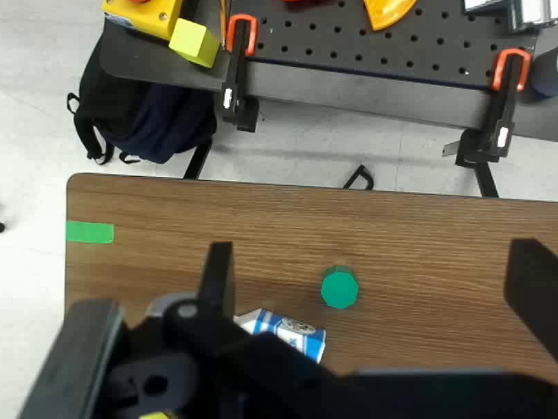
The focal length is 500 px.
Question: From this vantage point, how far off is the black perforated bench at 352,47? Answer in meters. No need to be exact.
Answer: About 0.51 metres

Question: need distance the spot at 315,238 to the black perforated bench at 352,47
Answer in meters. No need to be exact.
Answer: About 0.21 metres

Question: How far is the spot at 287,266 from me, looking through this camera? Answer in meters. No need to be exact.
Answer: About 0.57 metres

